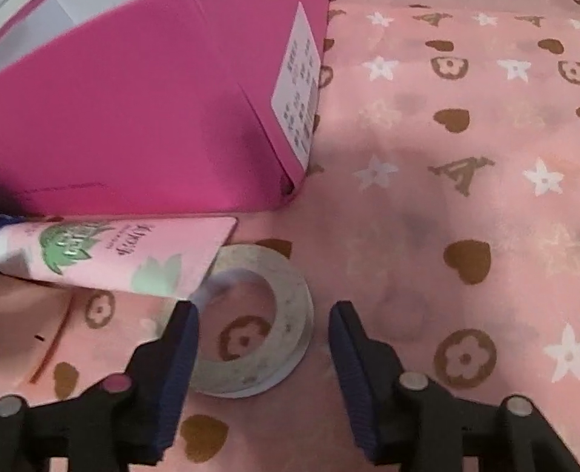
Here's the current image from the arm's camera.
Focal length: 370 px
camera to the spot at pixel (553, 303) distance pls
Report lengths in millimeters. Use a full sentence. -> Looking through the camera, the spot at pixel (553, 303) is about 106 millimeters away.
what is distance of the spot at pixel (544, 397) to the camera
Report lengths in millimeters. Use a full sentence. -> The spot at pixel (544, 397) appears at a camera distance of 91 millimeters.
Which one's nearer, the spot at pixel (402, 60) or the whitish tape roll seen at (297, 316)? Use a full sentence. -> Of the spot at pixel (402, 60) and the whitish tape roll seen at (297, 316), the camera is closer to the whitish tape roll seen at (297, 316).
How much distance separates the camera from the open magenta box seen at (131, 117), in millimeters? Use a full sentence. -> Measured from the camera, the open magenta box seen at (131, 117) is 121 millimeters away.
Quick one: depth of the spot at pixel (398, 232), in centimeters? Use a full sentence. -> The spot at pixel (398, 232) has a depth from the camera of 14.1 centimeters.
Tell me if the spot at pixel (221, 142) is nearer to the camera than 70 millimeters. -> No
